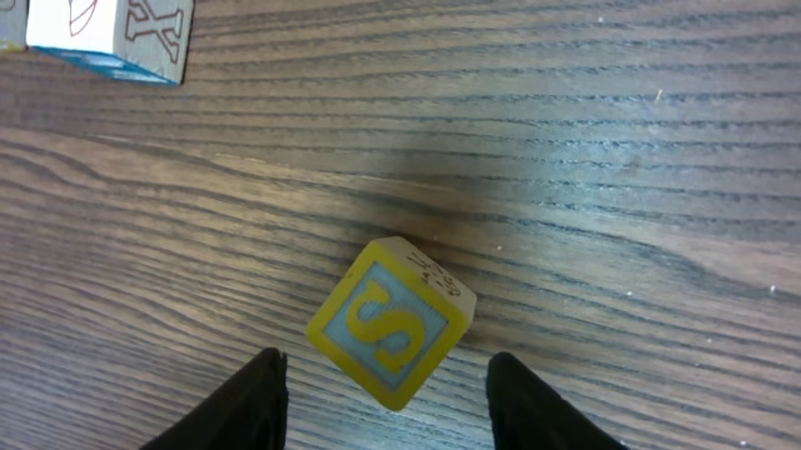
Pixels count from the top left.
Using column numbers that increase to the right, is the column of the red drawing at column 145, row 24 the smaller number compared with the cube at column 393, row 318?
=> Yes.
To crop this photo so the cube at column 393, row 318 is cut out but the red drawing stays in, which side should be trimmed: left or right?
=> Right.
